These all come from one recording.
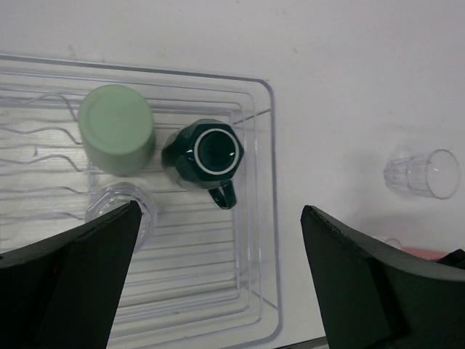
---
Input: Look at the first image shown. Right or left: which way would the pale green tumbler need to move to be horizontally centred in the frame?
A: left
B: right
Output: B: right
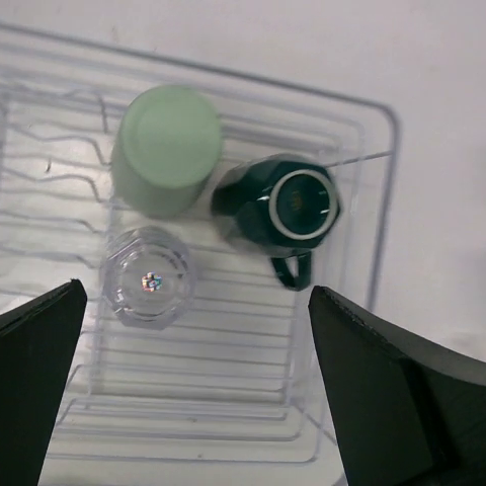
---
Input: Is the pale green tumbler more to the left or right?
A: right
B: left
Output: B: left
